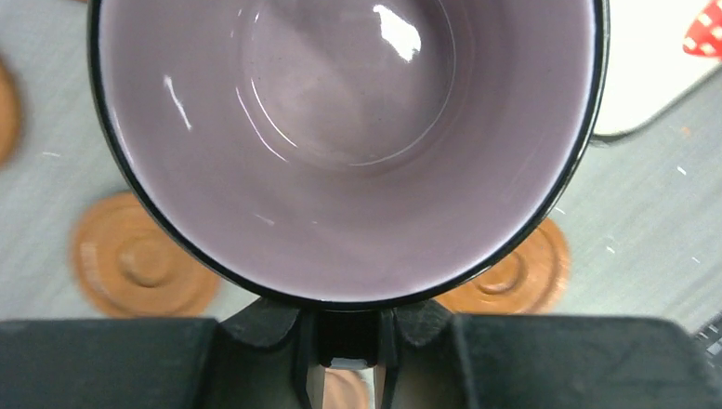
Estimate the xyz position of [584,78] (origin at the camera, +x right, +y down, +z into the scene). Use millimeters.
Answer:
(43, -24, 78)

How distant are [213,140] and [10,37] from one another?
25.7cm

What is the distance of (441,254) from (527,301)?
0.863 ft

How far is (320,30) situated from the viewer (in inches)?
5.66

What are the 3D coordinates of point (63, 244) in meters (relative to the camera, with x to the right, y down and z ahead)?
(-0.224, 0.030, 0.295)

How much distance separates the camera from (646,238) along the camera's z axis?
0.318m

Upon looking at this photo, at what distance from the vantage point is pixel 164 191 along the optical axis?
86mm

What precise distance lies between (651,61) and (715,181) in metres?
0.110

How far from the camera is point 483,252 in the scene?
0.083 meters

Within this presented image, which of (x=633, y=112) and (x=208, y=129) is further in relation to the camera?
(x=633, y=112)

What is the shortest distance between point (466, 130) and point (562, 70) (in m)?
0.037

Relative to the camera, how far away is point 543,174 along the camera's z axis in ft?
0.272

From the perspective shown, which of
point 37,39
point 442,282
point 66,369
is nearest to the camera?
point 66,369

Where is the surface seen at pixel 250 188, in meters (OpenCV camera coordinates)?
(-0.031, -0.005, 0.111)

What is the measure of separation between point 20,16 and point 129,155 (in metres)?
0.268

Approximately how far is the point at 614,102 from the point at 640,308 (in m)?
0.173

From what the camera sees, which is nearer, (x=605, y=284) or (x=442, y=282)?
(x=442, y=282)

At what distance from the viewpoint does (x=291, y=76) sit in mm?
147

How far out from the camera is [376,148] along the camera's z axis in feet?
0.482

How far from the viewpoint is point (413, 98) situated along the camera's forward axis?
5.73 inches

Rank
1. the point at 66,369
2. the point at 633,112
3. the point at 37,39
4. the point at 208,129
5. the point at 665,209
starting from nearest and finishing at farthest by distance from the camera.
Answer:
the point at 66,369
the point at 208,129
the point at 37,39
the point at 633,112
the point at 665,209

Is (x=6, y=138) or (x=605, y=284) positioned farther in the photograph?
(x=605, y=284)

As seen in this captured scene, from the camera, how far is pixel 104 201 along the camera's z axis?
0.280 metres
